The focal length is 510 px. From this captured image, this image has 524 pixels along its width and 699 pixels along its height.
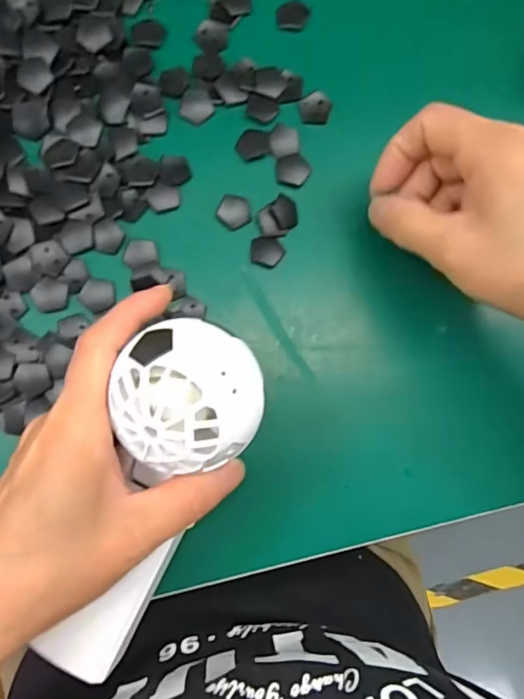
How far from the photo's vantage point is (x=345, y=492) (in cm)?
27.6

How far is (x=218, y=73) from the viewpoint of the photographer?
29.4 cm

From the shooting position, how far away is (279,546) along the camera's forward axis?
0.893ft

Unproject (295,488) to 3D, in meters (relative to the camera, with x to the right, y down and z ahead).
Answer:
(0.018, 0.076, 0.276)

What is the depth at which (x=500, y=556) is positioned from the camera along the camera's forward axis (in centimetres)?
108.6

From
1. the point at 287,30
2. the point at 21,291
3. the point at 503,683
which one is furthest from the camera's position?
the point at 503,683

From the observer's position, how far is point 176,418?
0.600 ft

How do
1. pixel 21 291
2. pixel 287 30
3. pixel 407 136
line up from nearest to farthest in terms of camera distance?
1. pixel 407 136
2. pixel 21 291
3. pixel 287 30

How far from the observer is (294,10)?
1.004 feet

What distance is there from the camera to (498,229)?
212 mm

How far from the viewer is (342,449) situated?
279 mm

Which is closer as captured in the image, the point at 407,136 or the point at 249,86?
the point at 407,136

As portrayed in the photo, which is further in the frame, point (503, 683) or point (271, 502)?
point (503, 683)

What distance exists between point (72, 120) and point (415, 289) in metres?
0.21

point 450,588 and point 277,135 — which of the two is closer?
point 277,135

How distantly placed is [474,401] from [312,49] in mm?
224

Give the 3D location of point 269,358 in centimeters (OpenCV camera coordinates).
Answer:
(0.4, 0.5, 28.0)

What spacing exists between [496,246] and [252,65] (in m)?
0.18

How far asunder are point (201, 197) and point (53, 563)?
199mm

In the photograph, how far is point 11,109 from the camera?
0.28 meters

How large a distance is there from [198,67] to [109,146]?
69 millimetres

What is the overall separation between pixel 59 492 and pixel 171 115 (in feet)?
0.70

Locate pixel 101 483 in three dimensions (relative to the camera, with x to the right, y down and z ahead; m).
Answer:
(-0.061, 0.051, 0.189)
